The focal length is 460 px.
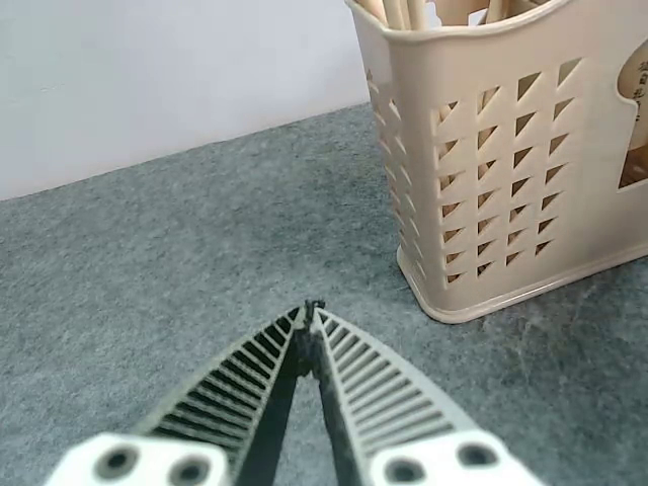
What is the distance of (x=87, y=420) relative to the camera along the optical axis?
0.261m

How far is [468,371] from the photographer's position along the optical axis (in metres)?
0.228

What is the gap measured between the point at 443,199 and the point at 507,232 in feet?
0.145

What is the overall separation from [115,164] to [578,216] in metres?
0.436

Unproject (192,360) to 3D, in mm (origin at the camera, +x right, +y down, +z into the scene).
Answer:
(-78, 71, 275)

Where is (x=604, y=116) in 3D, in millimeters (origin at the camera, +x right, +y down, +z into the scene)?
(112, -50, 182)

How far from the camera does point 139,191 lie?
1.430 feet

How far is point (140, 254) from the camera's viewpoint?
0.365 metres

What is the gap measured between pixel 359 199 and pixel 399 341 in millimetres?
131

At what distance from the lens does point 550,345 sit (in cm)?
22.7

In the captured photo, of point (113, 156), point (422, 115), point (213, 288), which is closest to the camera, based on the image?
point (422, 115)

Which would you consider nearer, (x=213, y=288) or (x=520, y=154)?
(x=520, y=154)

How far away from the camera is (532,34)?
0.151 meters

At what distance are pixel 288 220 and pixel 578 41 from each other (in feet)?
0.760

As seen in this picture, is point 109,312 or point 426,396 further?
point 109,312

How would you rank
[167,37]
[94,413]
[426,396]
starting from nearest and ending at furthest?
[426,396] < [94,413] < [167,37]

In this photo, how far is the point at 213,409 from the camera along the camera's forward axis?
88 mm

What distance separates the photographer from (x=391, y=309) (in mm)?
267

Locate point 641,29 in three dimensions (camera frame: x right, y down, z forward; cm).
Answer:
(11.2, -7.5, 16.0)

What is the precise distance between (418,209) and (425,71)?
0.068 metres

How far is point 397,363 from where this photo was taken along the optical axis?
10.0 cm

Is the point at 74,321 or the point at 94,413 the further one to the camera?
the point at 74,321

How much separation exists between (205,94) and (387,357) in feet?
1.314
